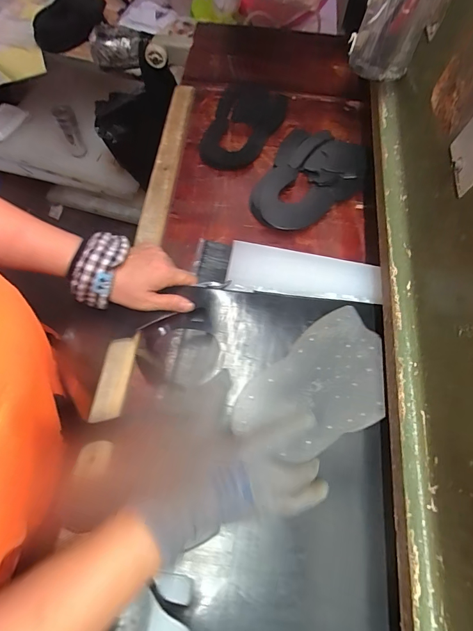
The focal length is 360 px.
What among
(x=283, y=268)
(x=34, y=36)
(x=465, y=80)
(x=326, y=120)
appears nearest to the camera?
(x=465, y=80)

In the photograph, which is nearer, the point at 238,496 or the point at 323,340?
the point at 238,496

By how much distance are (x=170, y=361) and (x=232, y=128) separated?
1.312ft

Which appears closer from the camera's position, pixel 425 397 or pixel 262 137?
pixel 425 397

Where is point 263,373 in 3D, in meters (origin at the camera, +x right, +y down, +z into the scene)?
(0.028, 0.059, 0.396)

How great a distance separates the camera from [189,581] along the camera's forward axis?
35.8cm

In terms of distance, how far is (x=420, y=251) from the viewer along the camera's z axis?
0.382 metres

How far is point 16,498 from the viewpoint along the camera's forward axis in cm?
26.4

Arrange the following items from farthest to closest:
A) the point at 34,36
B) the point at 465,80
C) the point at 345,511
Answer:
the point at 34,36, the point at 345,511, the point at 465,80

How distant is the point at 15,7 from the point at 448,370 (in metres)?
1.326

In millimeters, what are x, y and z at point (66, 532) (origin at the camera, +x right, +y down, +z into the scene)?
(-165, 207, 371)

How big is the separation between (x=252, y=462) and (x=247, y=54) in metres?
0.701

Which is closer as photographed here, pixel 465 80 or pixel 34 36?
pixel 465 80

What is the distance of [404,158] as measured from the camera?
442 mm

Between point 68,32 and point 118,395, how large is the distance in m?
0.943

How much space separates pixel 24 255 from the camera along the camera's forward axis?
0.392 m

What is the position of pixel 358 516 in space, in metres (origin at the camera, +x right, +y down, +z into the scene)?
(0.163, 0.266, 0.520)

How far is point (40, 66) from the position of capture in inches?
35.60

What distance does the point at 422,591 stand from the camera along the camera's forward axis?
1.026 feet

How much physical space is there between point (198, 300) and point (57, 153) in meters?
1.194

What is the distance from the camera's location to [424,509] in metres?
0.329

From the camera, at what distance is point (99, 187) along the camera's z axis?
130.5 cm

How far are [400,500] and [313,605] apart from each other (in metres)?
0.127
